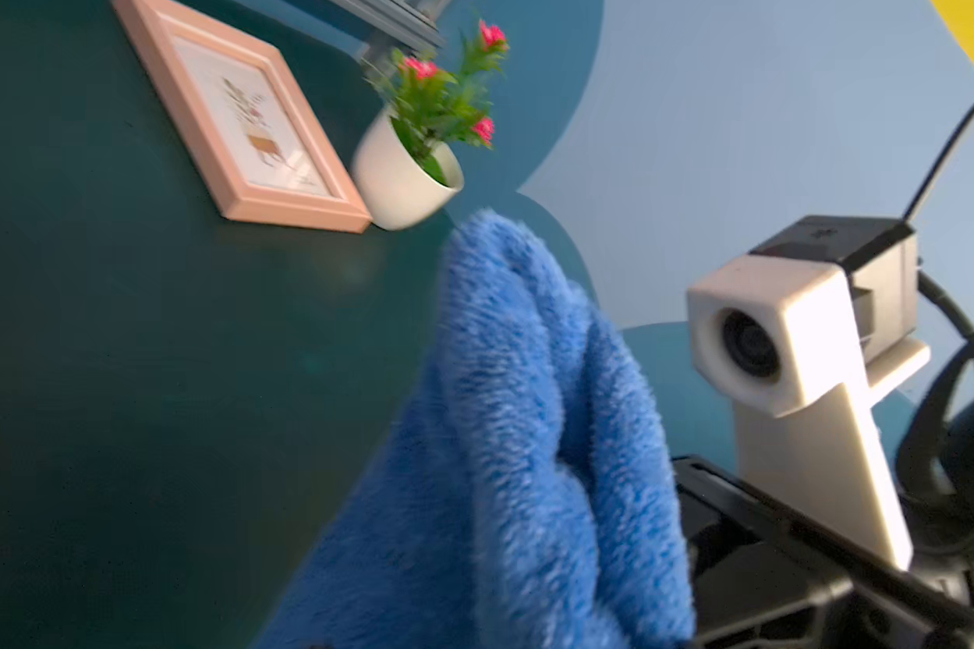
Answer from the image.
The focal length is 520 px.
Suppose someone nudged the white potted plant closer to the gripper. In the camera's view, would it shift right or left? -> Right.
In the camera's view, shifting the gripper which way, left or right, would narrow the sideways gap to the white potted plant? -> Left.
